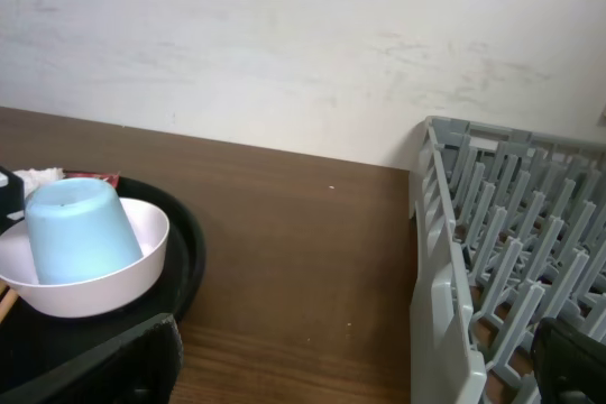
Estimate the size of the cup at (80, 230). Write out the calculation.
Real size ≈ 7.7 cm
Opposite edges: (66, 179), (93, 277)
Apparent size = √((93 − 66)² + (277 − 179)²) = 102 px
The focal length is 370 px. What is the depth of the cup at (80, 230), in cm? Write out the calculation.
Depth = focal length × real size / apparent size = 370 × 7.7 / 102 = 27.9 cm
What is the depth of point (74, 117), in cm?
63.3
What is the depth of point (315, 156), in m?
0.62
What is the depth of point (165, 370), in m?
0.09
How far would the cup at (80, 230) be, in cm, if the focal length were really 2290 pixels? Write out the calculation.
Depth = focal length × real size / apparent size = 2290 × 7.7 / 102 = 172.9 cm
